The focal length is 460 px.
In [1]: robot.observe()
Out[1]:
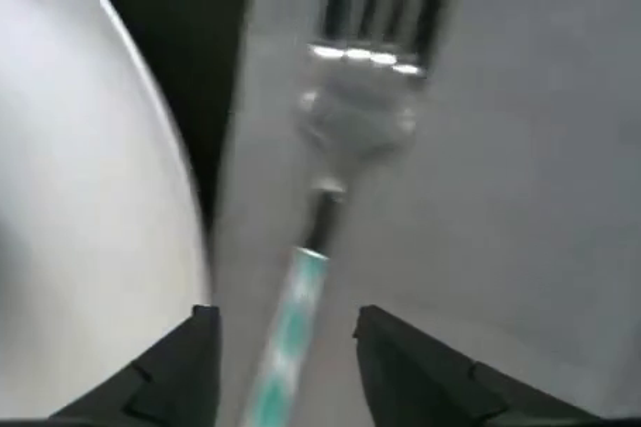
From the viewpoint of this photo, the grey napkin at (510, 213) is 0.117 metres away.
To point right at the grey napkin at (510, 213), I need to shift 0.055 metres right and 0.023 metres up.
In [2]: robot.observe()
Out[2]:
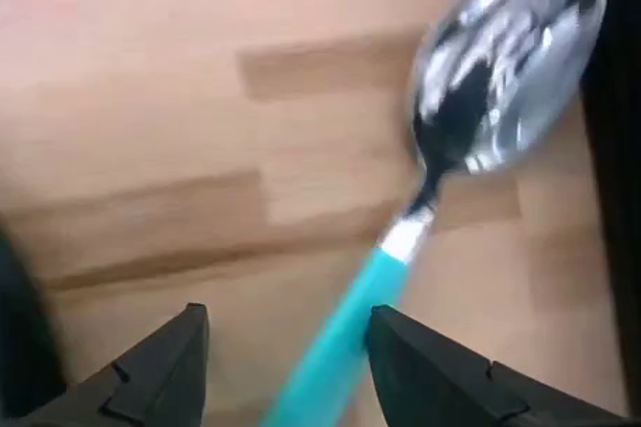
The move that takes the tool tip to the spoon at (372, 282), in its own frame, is 0.019 metres right, 0.007 metres up and 0.011 metres forward.
